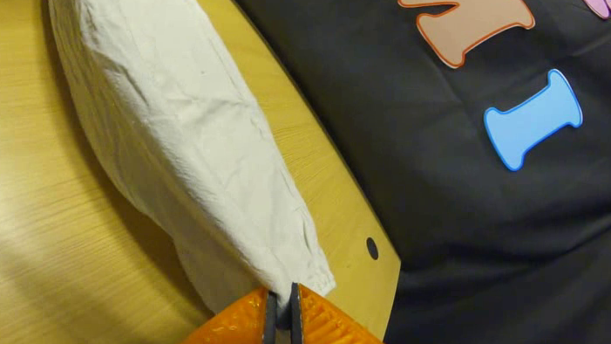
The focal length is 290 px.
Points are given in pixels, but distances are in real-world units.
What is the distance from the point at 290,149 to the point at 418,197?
0.356 meters

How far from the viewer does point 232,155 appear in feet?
0.919

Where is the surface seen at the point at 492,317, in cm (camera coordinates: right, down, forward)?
(53.1, 45.2, 55.2)

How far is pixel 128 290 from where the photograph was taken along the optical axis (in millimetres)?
131

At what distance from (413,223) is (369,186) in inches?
6.16

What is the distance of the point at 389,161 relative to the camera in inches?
25.27

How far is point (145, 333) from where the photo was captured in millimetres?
121

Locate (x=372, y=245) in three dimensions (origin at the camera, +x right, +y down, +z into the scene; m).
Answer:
(0.149, 0.182, 0.582)

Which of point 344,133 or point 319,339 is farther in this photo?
point 344,133

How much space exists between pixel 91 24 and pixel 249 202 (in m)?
0.225

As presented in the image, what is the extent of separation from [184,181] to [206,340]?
0.078m

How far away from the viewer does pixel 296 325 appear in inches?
3.70

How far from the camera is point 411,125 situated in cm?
59.9

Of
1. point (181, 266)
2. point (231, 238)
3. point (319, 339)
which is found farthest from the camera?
point (181, 266)

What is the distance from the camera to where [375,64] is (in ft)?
1.984

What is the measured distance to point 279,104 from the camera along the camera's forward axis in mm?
539

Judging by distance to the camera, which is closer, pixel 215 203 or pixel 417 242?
pixel 215 203

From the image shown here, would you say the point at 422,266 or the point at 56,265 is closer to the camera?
the point at 56,265

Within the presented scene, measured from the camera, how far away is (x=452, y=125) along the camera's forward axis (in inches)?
22.19

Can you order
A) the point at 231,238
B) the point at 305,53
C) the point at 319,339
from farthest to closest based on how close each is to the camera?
the point at 305,53 → the point at 231,238 → the point at 319,339

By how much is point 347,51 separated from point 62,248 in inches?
27.09

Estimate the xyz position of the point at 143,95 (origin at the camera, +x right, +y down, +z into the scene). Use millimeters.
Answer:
(-77, -42, 113)

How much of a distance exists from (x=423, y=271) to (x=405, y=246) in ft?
0.371
